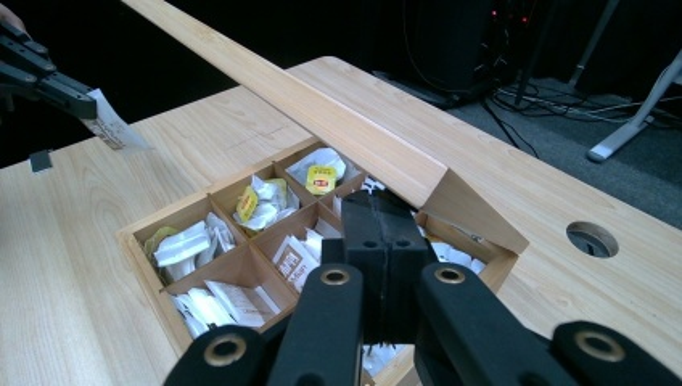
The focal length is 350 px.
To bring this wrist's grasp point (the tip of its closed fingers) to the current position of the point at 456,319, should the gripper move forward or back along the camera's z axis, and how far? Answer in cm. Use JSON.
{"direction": "back", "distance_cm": 5.5}

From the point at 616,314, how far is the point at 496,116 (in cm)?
163.9

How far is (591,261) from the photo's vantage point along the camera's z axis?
35.2 cm

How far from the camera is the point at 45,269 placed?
13.52 inches

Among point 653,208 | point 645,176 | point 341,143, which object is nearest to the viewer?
point 341,143

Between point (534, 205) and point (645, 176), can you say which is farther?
point (645, 176)

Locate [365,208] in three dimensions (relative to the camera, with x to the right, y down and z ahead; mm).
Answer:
(7, 4, 100)

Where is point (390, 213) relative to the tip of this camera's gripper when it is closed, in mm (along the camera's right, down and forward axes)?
(5, -1, -17)

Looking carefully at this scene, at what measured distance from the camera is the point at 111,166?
1.493 feet

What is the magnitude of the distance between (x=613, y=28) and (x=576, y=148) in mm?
683

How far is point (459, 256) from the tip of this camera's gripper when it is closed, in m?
0.185

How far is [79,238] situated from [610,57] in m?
2.332

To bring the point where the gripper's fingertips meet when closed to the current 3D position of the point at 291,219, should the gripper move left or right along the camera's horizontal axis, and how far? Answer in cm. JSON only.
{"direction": "left", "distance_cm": 4.9}

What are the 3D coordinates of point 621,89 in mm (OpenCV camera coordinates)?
(1534, -565, 1891)

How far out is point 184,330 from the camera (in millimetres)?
224

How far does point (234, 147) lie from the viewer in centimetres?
48.4

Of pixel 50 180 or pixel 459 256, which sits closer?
pixel 459 256

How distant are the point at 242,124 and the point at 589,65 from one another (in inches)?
81.72

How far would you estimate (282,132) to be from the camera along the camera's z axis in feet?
1.672

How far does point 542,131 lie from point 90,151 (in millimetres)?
1809

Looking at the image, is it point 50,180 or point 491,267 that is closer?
point 491,267

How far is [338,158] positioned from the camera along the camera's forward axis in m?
0.356

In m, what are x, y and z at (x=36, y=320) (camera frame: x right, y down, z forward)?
(-0.268, 0.113, 0.306)

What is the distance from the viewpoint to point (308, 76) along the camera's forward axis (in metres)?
0.635

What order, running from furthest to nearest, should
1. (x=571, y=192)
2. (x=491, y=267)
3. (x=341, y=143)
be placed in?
(x=571, y=192) > (x=491, y=267) > (x=341, y=143)

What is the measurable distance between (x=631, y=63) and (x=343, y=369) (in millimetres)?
2407

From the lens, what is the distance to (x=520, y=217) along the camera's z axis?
39.2 centimetres
